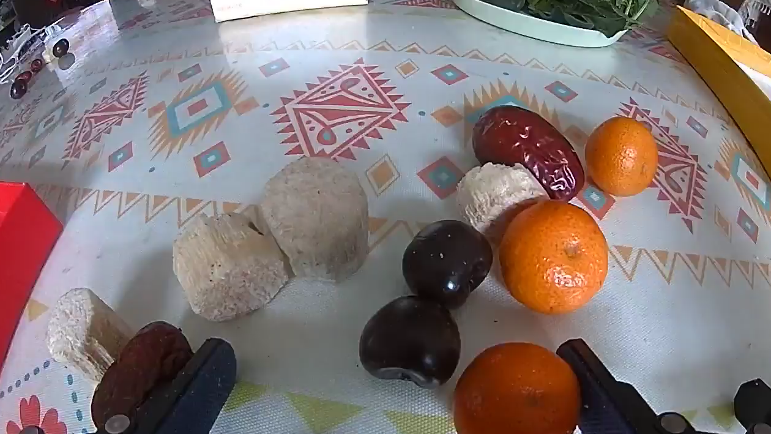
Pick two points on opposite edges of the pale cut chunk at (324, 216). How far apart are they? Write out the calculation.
Real size: about 3.0 cm
Edges: (278, 243), (364, 193)
Size in the image = sqrt((364 - 278)^2 + (243 - 193)^2) = 99 px
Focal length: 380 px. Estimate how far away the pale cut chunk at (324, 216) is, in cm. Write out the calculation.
Depth = focal length * real size / size in the image = 380 * 3.0 / 99 = 11.5 cm
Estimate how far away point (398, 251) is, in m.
0.14
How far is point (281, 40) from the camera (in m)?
0.25
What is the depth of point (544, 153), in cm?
13.4
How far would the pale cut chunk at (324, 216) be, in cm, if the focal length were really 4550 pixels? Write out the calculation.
Depth = focal length * real size / size in the image = 4550 * 3.0 / 99 = 137.9 cm
